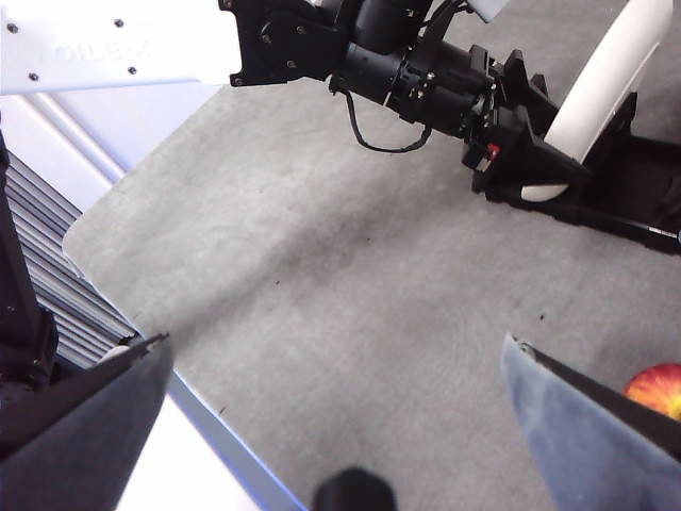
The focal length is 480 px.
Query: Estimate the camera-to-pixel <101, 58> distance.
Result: 11.7 in
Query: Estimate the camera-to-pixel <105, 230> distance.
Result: 31.5 in
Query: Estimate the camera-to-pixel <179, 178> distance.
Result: 32.0 in
